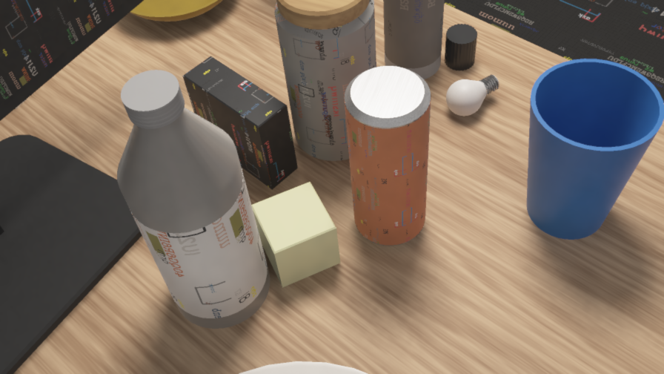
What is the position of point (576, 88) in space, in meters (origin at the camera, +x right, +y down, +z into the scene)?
(0.166, -0.067, 0.498)

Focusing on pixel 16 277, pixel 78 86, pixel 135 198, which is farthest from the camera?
pixel 78 86

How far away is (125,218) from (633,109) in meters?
0.372

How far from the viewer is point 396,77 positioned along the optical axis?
1.488 feet

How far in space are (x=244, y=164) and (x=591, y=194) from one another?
262 millimetres

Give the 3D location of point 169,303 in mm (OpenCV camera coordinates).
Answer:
(-116, 82, 521)

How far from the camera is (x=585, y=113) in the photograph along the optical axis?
0.512 metres

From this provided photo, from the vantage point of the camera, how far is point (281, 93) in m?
0.645

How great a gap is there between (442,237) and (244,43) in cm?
28.1

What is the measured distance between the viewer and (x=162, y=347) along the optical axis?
50.0cm

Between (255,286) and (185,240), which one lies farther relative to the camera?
(255,286)

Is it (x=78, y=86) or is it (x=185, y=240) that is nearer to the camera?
(x=185, y=240)

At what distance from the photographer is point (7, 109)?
1.656ft

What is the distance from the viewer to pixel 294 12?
47.9 centimetres

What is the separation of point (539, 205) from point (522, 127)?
0.104 meters

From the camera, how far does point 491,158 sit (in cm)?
58.1

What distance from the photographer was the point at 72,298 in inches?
20.40

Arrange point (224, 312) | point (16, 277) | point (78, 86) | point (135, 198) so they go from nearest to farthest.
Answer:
point (135, 198), point (224, 312), point (16, 277), point (78, 86)

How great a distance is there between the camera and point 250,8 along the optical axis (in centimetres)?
72.2

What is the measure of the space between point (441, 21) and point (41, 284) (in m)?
0.373

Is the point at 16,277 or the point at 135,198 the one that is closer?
the point at 135,198

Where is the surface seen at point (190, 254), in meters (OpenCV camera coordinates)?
(-0.083, 0.040, 0.432)

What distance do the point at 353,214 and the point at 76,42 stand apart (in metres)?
0.240
